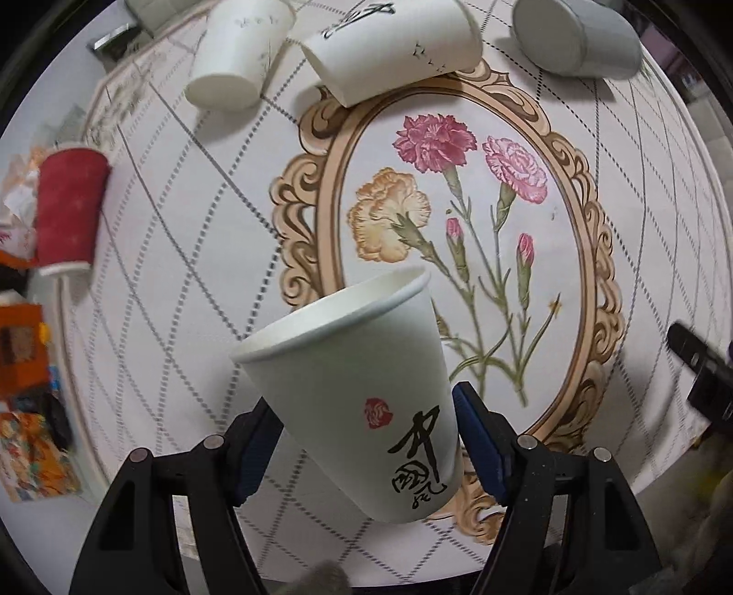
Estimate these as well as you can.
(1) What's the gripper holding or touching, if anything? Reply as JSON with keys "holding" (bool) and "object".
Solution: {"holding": true, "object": "white paper cup"}
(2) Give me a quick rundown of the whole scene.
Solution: A black two-finger gripper has a white paper cup with a small red flower and black writing on it, above a table covered in a diamond pattern with carnations in an ornate oval frame. More pale cups lie near the far edge, and a red one is off to the left. Some colourful clutter is visible beyond the table's left edge.
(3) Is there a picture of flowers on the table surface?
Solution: Yes, there is.
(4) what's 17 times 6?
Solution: 102
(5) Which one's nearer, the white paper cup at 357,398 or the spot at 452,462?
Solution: That's the white paper cup at 357,398.
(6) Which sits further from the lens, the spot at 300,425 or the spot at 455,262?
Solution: Probably the spot at 455,262.
